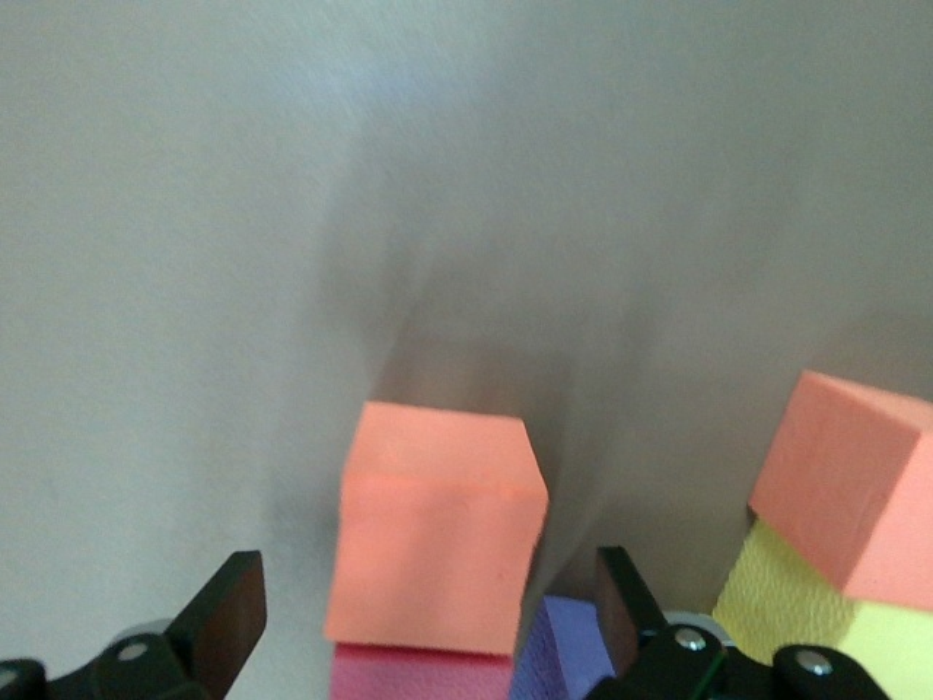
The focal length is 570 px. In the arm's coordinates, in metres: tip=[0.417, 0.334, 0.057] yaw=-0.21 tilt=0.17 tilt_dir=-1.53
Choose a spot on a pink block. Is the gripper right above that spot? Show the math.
Pink block: at (368, 671)
Going straight down, the gripper lands at: (432, 555)
Gap right in the picture: about -0.022 m
Gap up in the picture: about -0.042 m
Picture right, in the arm's axes = (cos(yaw), sin(yaw)) = (cos(-0.21), sin(-0.21)) = (0.978, -0.208)
Picture up, in the arm's axes = (-sin(yaw), cos(yaw)) = (0.208, 0.978)
Move = gap right * picture right + gap up * picture up = -0.022 * (0.978, -0.208) + (-0.042) * (0.208, 0.978) = (-0.030, -0.037) m
Target = tip + move = (0.417, 0.334) + (-0.030, -0.037) = (0.387, 0.297) m
Distance to move = sqrt((-0.030)^2 + (-0.037)^2) = 0.048 m
Lined up (within 0.02 m)? 0.048 >= 0.02, so no
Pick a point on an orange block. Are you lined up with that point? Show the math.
Orange block: at (442, 492)
Going straight down, the gripper lands at: (432, 555)
Gap right in the picture: about 0.004 m
Gap up in the picture: about 0.020 m
Picture right, in the arm's axes = (cos(yaw), sin(yaw)) = (cos(-0.21), sin(-0.21)) = (0.978, -0.208)
Picture up, in the arm's axes = (-sin(yaw), cos(yaw)) = (0.208, 0.978)
Move = gap right * picture right + gap up * picture up = 0.004 * (0.978, -0.208) + 0.020 * (0.208, 0.978) = (0.008, 0.019) m
Target = tip + move = (0.417, 0.334) + (0.008, 0.019) = (0.425, 0.353) m
Distance to move = sqrt(0.008^2 + 0.019^2) = 0.021 m
Lined up (within 0.02 m)? 0.021 >= 0.02, so no
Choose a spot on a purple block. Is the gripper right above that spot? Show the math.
Purple block: at (564, 659)
Going straight down, the gripper lands at: (432, 555)
Gap right in the picture: about 0.049 m
Gap up in the picture: about -0.072 m
Picture right, in the arm's axes = (cos(yaw), sin(yaw)) = (cos(-0.21), sin(-0.21)) = (0.978, -0.208)
Picture up, in the arm's axes = (-sin(yaw), cos(yaw)) = (0.208, 0.978)
Move = gap right * picture right + gap up * picture up = 0.049 * (0.978, -0.208) + (-0.072) * (0.208, 0.978) = (0.033, -0.081) m
Target = tip + move = (0.417, 0.334) + (0.033, -0.081) = (0.450, 0.253) m
Distance to move = sqrt(0.033^2 + (-0.081)^2) = 0.087 m
Lined up (within 0.02 m)? 0.087 >= 0.02, so no
